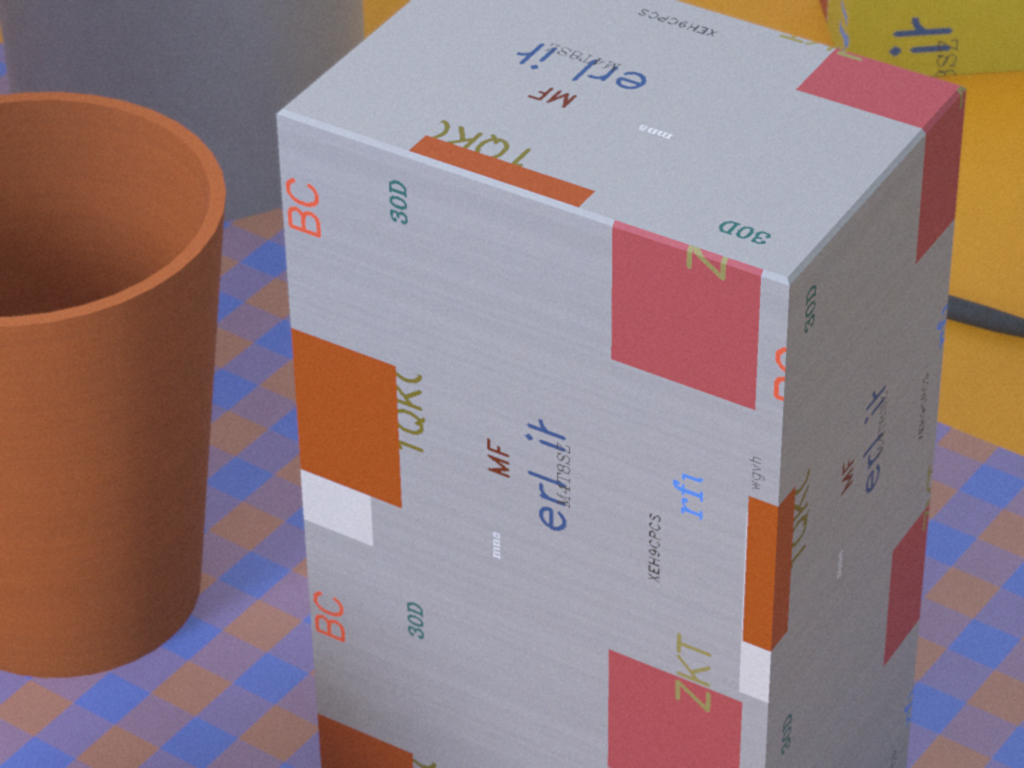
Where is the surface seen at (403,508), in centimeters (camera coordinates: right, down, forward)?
(-1.9, 2.2, 57.5)

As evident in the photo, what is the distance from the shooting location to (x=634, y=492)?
54.1cm

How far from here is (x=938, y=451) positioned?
71.8 centimetres

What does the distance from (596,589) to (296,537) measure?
0.15 metres

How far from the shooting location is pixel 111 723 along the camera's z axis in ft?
2.14

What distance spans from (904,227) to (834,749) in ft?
0.36

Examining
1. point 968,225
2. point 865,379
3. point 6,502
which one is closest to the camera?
point 865,379

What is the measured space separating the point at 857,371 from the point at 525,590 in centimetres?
7.4

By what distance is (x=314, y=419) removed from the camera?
0.57m

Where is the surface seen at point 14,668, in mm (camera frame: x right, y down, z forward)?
(-102, 58, 663)

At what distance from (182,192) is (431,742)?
0.406 ft

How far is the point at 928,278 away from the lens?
1.821 feet

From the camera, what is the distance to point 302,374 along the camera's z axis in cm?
57.0

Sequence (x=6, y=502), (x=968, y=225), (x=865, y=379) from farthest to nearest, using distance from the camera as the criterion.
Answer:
1. (x=968, y=225)
2. (x=6, y=502)
3. (x=865, y=379)

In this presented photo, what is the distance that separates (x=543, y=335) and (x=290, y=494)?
18.7 centimetres

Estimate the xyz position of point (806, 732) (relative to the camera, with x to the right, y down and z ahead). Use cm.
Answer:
(5.3, 6.2, 57.6)

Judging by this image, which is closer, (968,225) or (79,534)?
(79,534)

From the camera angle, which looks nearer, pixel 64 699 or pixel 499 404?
pixel 499 404

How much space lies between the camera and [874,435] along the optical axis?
21.90 inches

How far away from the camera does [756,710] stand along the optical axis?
21.84 inches

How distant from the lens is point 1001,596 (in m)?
0.68

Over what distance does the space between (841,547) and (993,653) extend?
117 millimetres
